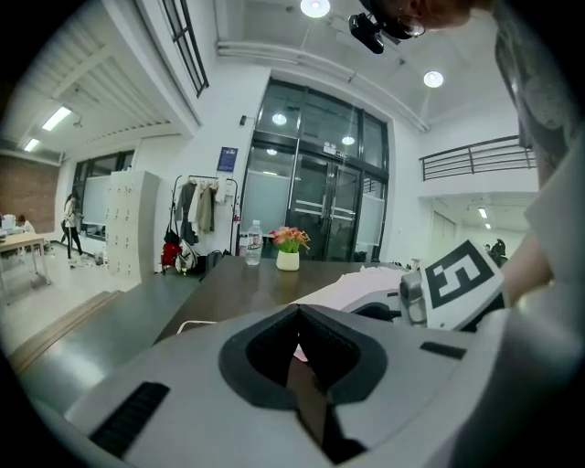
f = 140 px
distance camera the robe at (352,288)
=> 45.2 centimeters.
